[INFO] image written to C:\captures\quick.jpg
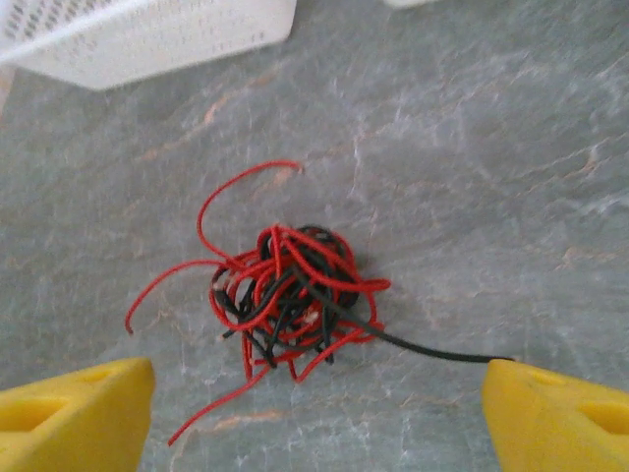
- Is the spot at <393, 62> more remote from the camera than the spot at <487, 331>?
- Yes
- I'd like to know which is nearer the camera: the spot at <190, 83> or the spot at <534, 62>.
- The spot at <534, 62>
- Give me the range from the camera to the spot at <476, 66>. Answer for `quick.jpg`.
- 24.4cm
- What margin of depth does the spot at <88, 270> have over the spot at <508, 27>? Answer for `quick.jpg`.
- 13.4cm
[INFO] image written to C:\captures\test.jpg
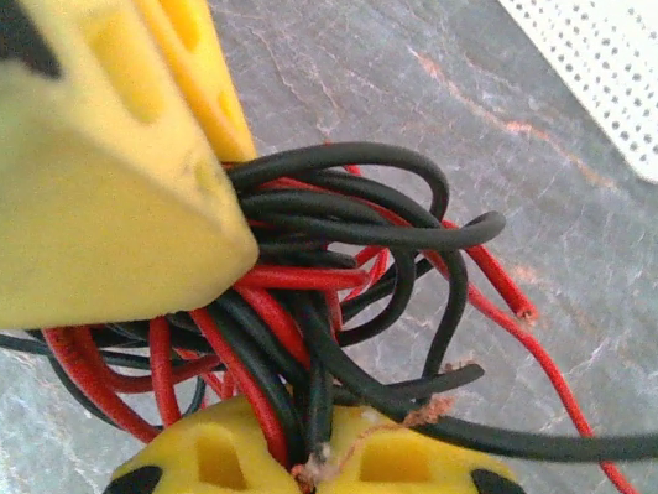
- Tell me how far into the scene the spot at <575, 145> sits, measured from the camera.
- 35.1cm
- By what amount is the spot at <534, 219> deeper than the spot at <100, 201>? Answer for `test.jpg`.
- 28.0cm
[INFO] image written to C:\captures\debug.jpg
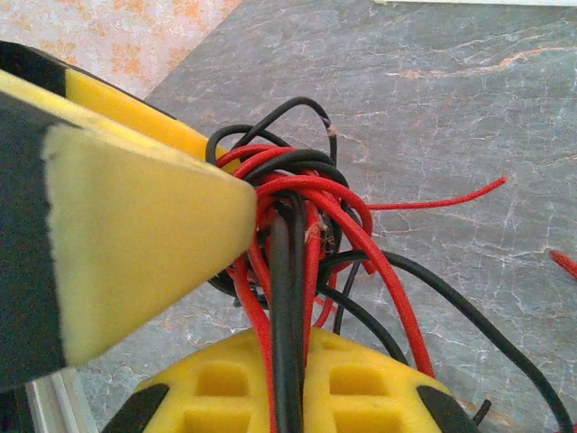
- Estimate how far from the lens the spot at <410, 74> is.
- 31.7cm
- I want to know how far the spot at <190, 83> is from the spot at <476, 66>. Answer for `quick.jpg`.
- 26.8cm
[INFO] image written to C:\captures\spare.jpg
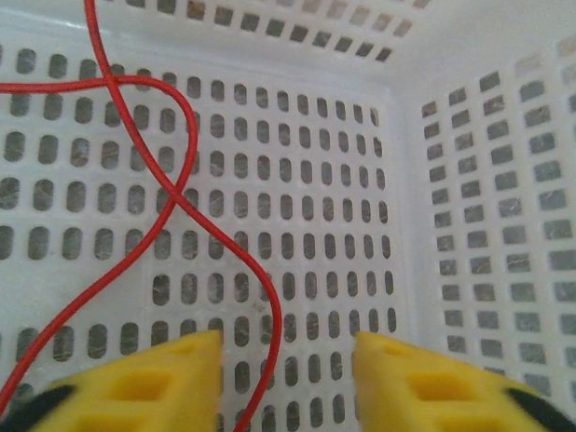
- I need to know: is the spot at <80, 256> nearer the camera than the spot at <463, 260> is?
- Yes
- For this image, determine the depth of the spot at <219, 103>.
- 14.5cm
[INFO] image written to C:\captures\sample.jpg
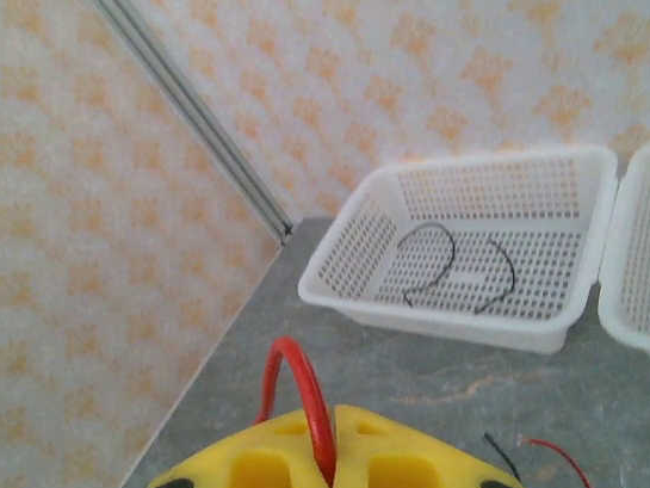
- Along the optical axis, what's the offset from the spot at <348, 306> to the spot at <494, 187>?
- 8.4cm
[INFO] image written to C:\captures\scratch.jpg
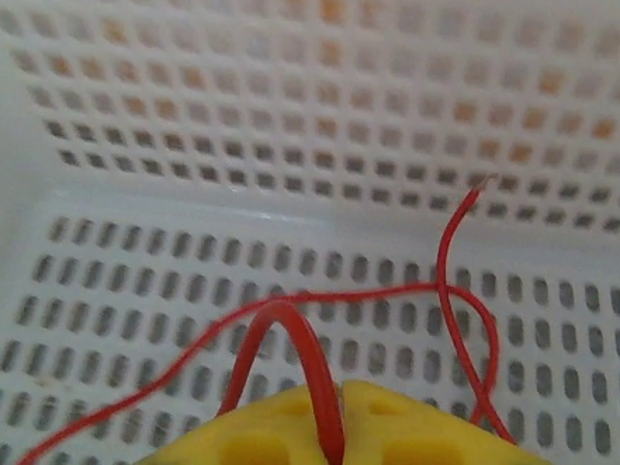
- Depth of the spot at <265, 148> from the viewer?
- 19.2cm
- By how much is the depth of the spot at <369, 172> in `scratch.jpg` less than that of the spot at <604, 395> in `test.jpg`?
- 9.4cm
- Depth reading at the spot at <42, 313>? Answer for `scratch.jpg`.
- 19.7cm
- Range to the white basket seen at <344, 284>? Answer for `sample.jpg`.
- 66.1cm
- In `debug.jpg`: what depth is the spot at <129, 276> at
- 5.1cm
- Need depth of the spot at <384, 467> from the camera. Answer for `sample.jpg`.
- 7.0cm
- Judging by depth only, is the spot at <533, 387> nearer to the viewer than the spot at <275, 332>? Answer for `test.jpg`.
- No
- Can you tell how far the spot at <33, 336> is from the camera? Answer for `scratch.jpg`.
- 19.4cm
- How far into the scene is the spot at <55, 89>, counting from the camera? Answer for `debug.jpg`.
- 10.7cm
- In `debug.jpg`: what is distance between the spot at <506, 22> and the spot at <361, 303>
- 27.3cm
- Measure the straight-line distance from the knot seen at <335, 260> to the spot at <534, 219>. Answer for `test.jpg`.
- 27.8cm
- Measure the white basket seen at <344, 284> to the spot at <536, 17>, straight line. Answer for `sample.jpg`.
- 39.3cm
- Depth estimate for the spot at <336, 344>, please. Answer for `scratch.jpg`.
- 18.9cm
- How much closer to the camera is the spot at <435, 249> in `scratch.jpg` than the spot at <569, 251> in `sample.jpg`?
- 36.4cm
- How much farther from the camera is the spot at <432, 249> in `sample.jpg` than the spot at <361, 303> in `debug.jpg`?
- 45.8cm
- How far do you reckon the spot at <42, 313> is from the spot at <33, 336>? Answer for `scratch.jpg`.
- 0.8cm
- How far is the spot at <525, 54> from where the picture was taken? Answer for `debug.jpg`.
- 27.5cm
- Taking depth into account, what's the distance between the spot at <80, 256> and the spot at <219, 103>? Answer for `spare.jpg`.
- 7.6cm
